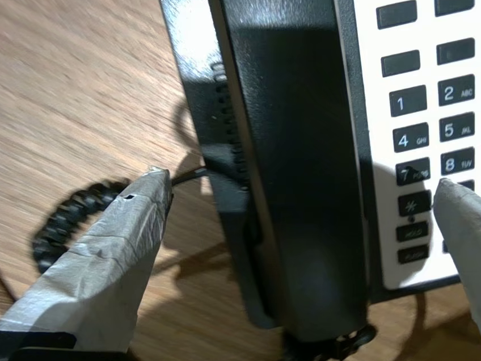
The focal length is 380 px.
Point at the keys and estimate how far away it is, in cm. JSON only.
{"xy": [452, 127], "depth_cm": 16.8}
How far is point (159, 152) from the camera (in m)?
0.202
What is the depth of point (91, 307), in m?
0.086
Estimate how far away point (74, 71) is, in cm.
18.5
